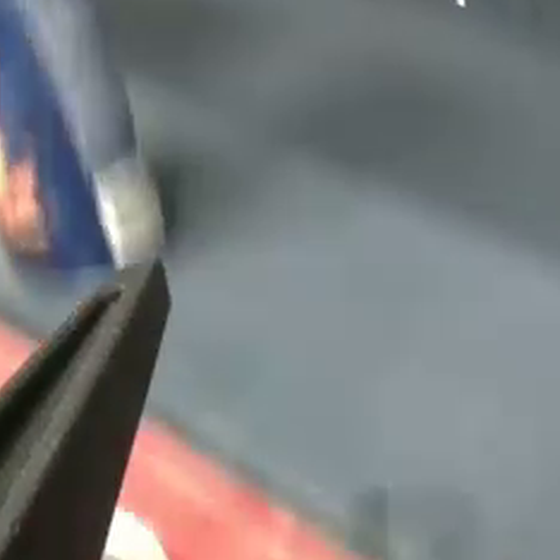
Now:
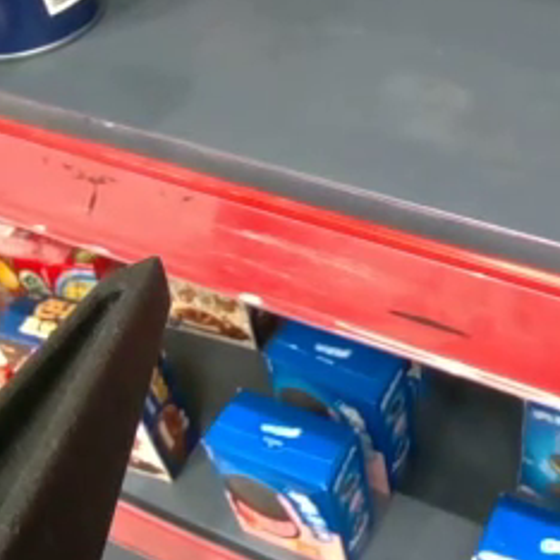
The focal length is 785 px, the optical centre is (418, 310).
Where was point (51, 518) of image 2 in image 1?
on the gripper
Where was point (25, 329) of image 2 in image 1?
hidden
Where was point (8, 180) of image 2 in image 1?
hidden
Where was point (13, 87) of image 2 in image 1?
hidden
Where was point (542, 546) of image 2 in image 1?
out of view
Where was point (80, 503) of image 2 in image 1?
on the gripper
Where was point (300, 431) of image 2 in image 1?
out of view
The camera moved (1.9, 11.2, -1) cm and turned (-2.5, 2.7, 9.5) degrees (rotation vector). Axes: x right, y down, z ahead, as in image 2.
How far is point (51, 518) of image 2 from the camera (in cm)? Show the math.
In image 1: it moves with the camera, so can't triangulate
Depth ≈ 8.1 cm
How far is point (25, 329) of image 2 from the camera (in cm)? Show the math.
In image 1: hidden, so can't triangulate
Depth ≈ 58.4 cm
